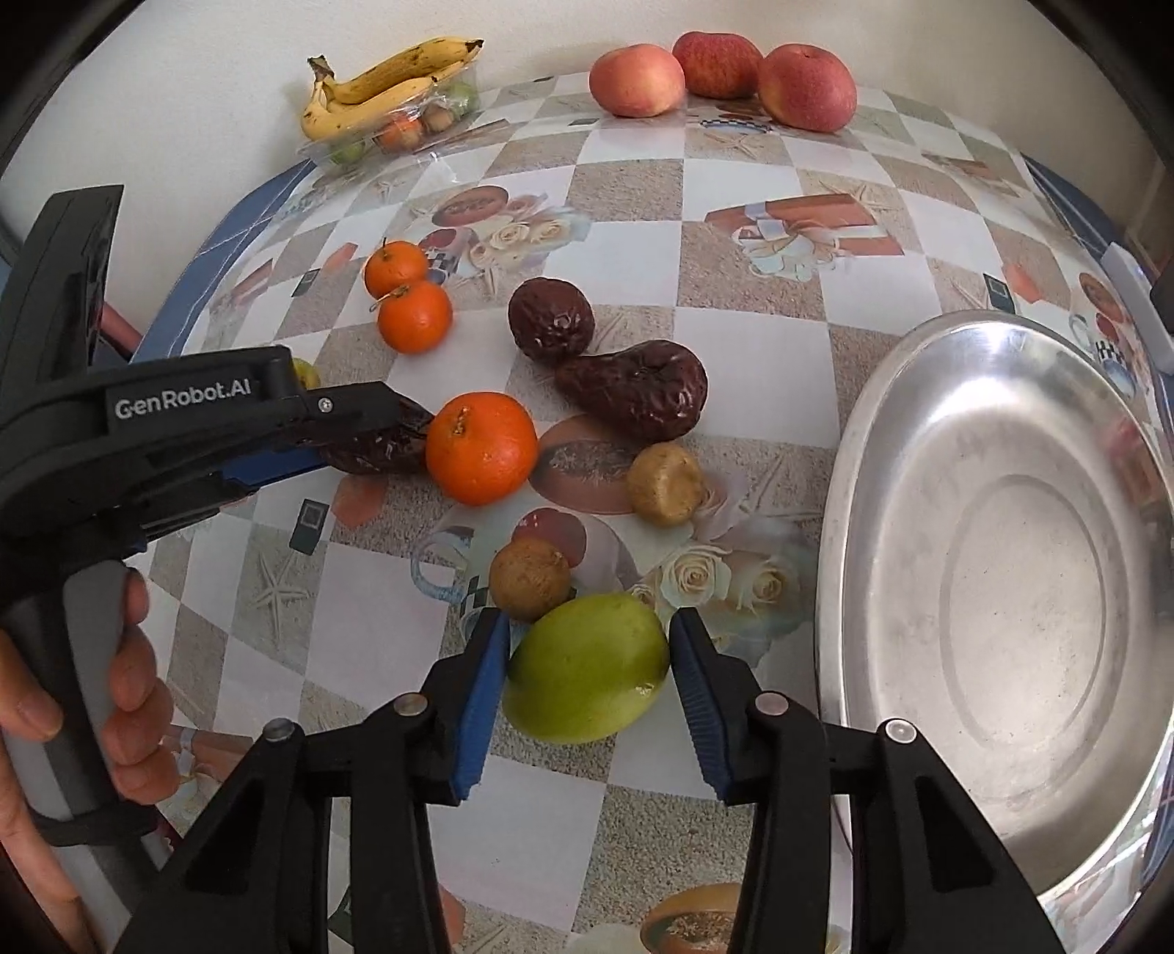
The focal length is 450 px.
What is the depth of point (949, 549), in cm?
12.3
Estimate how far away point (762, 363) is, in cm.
16.2
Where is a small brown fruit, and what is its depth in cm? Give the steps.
Position in the image: (666, 485)
Endpoints: (646, 519), (685, 450)
Span in pixels = √((685 - 646)² + (519 - 450)²) = 79 px
Physical span ≈ 2.4 cm
Distance from the camera = focal length · physical span / span in pixels = 450 · 2.4 / 79 = 13.7 cm
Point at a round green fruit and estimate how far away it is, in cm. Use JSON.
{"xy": [588, 667], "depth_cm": 10.6}
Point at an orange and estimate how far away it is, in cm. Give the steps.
Position in the image: (483, 442)
Endpoints: (427, 465), (534, 429)
Span in pixels = √((534 - 427)² + (465 - 429)²) = 113 px
Physical span ≈ 3.8 cm
Distance from the camera = focal length · physical span / span in pixels = 450 · 3.8 / 113 = 15.1 cm
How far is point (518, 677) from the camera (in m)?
0.112
